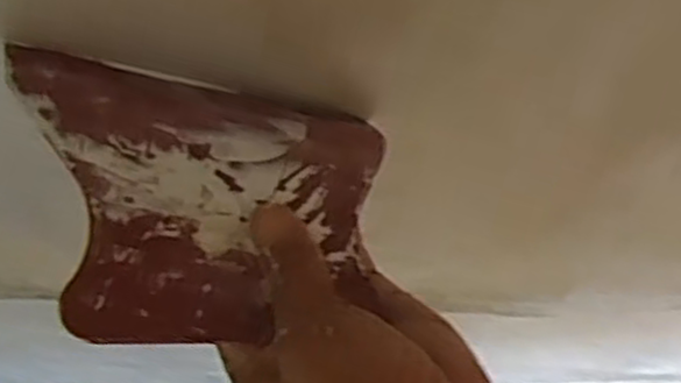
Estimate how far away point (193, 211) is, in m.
0.339
